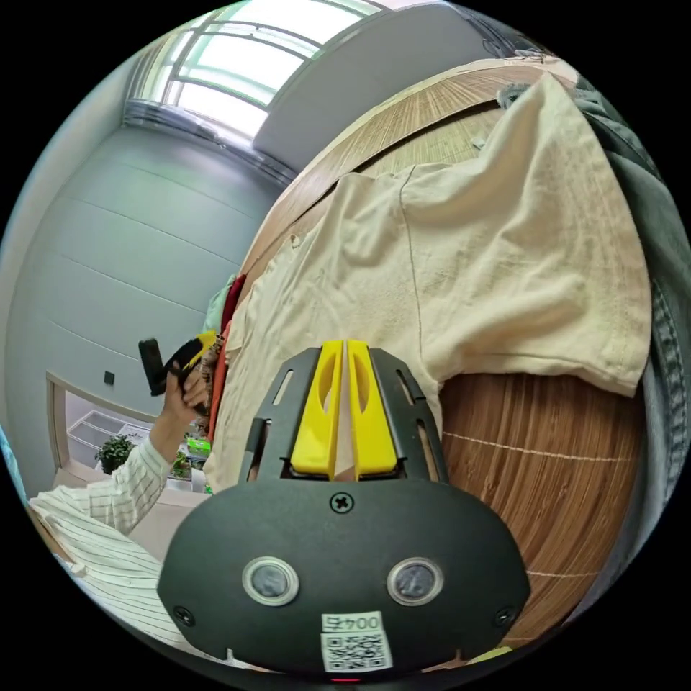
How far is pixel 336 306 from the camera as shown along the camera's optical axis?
0.230 m

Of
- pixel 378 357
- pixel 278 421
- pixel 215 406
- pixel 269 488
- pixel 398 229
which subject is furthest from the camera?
pixel 215 406

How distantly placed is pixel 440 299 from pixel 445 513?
134 mm

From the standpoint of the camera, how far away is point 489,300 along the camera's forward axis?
0.353 feet

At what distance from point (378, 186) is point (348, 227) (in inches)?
3.03

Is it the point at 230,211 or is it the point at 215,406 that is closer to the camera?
the point at 215,406

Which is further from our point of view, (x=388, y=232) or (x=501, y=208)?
(x=388, y=232)

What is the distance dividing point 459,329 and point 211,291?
1.944 metres

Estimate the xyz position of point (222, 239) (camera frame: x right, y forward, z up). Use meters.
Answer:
(-1.190, 1.528, 1.065)

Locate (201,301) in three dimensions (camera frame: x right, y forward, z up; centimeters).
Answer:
(-125.5, 143.8, 43.1)

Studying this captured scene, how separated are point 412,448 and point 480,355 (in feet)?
0.266

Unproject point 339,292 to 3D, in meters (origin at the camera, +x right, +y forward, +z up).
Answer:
(-0.009, 0.235, 0.071)

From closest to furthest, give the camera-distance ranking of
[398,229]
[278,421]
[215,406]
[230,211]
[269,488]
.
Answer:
1. [269,488]
2. [278,421]
3. [398,229]
4. [215,406]
5. [230,211]

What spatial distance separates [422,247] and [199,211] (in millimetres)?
2256

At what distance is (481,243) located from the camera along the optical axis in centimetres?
11.9

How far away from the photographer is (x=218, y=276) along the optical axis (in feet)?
5.026

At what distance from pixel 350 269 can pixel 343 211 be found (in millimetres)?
112

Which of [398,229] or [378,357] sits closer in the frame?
[378,357]

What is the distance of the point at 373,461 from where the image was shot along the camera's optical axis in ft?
0.201

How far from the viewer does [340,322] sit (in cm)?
21.7

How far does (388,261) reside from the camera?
0.191 m

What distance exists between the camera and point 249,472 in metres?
0.057

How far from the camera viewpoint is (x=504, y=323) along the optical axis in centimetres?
9.3
